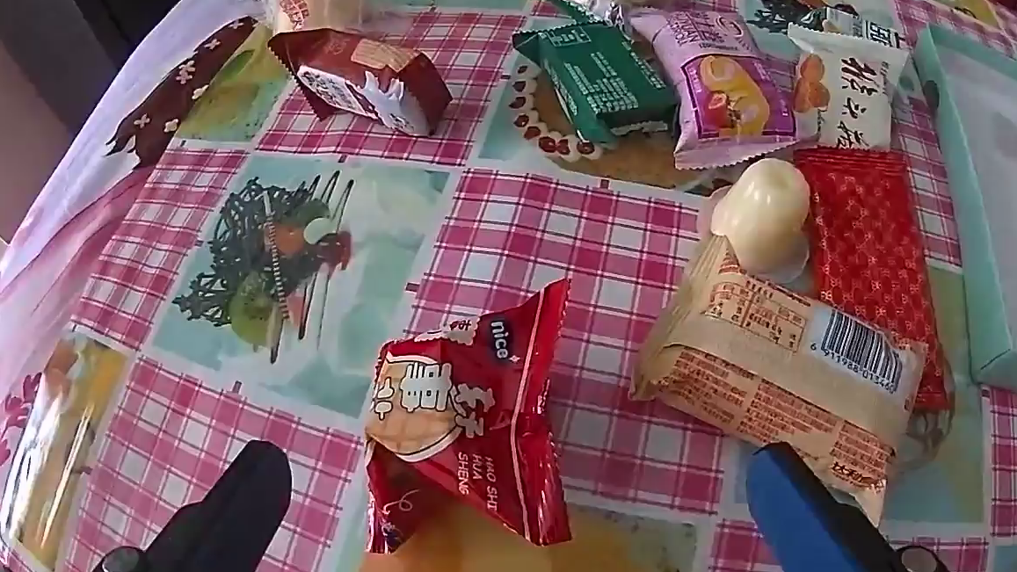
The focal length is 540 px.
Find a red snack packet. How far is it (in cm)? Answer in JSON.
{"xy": [457, 419], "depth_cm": 13.1}
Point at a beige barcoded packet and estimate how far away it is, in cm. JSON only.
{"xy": [765, 364], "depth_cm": 15.0}
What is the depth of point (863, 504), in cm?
13.9
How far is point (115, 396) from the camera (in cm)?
19.7
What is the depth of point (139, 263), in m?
0.233
